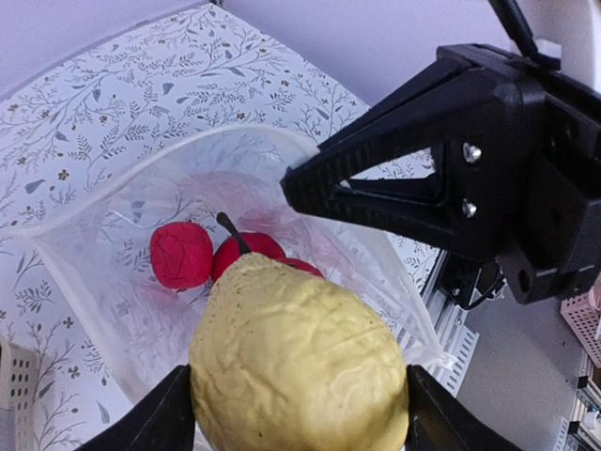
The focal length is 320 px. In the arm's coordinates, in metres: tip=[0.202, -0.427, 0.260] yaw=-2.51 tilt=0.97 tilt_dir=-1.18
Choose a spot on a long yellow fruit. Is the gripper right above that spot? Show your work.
Long yellow fruit: pixel (297, 365)
Going straight down, the gripper lands at: (298, 383)
Error right in the picture ≈ -0.009 m
Error up in the picture ≈ 0.005 m
Picture right, in the arm's axes = (cos(yaw), sin(yaw)) = (cos(-2.51), sin(-2.51)) = (-0.807, -0.590)
Picture up, in the arm's axes = (-sin(yaw), cos(yaw)) = (0.590, -0.807)
Move = error right * picture right + error up * picture up = -0.009 * (-0.807, -0.590) + 0.005 * (0.590, -0.807) = (0.010, 0.001) m
Goal = tip + move = (0.202, -0.427) + (0.010, 0.001) = (0.212, -0.426) m
Distance to move = sqrt(0.010^2 + 0.001^2) = 0.010 m
Lined up (within 0.02 m)? 0.010 < 0.02, so yes
